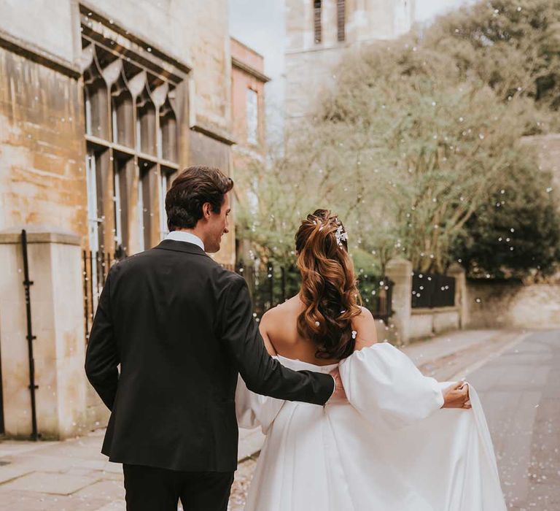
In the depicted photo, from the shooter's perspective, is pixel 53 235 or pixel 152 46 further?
pixel 152 46

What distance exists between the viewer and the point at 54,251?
6.29 m

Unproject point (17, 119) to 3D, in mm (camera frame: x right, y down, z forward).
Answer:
(-2769, -1433, 6785)

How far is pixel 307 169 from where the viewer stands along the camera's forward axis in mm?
14062

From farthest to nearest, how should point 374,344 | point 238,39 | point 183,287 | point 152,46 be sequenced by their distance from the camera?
point 238,39 → point 152,46 → point 374,344 → point 183,287

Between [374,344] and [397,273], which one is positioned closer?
[374,344]

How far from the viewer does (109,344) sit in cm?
231

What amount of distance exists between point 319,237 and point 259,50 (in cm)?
2139

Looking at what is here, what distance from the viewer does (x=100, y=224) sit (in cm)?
862

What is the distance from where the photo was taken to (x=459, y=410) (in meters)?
2.87

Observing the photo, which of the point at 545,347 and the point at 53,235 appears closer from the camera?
the point at 53,235

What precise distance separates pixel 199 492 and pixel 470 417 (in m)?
1.29

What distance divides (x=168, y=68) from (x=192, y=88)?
0.68 meters

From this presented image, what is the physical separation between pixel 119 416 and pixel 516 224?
24.0m

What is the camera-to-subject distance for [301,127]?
15.1 meters

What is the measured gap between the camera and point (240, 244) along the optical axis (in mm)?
14398

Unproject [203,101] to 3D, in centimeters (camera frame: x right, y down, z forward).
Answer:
(-128, -255, 1068)

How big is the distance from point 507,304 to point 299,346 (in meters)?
24.9

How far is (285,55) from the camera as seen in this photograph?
1607 inches

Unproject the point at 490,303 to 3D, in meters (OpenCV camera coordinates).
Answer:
(8.38, 1.90, 25.66)

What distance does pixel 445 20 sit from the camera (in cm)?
3206

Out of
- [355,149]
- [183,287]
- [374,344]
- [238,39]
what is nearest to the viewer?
[183,287]

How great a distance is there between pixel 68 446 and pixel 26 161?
303 centimetres
